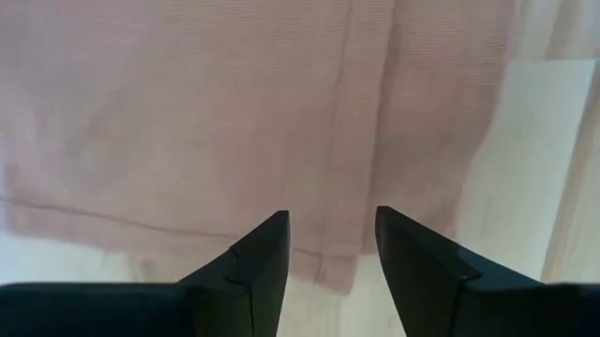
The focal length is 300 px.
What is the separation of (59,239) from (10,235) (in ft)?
0.092

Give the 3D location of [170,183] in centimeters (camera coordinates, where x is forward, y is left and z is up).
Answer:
(14.3, 6.3, -0.5)

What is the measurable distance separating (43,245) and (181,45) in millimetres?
133

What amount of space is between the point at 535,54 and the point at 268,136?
0.108 metres

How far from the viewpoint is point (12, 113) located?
0.140 meters

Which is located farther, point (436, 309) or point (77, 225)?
point (77, 225)

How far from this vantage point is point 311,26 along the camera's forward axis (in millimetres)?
118

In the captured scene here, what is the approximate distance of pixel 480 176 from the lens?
0.422ft

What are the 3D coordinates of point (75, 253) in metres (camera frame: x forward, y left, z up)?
(0.161, 0.121, -0.044)

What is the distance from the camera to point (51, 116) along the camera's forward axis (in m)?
0.139

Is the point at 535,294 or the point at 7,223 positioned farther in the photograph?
the point at 7,223

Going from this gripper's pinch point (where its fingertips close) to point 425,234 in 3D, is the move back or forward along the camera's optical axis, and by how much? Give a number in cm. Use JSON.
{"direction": "back", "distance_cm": 2.7}

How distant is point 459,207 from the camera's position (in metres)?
0.133

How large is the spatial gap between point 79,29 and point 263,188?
103 millimetres

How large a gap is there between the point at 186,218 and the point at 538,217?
0.528 ft

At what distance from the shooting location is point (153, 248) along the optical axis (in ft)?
0.509

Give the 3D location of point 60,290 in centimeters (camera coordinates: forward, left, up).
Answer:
(3.4, 2.8, -1.4)

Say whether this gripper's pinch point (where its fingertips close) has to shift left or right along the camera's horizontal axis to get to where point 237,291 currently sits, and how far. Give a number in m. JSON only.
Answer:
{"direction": "left", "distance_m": 0.022}

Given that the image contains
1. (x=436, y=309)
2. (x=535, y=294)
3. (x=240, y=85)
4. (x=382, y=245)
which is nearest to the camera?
(x=535, y=294)

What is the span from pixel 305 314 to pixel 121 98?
137 millimetres

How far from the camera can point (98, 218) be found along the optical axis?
6.02 inches

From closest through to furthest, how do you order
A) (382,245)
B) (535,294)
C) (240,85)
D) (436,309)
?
(535,294) → (436,309) → (382,245) → (240,85)

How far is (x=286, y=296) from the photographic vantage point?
0.156 metres

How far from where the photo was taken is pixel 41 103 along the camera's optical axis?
13.8 centimetres

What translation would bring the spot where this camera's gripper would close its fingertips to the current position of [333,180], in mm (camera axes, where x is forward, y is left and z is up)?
(26, -4, 15)

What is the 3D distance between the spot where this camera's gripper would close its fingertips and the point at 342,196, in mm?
30

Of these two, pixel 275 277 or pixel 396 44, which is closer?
pixel 275 277
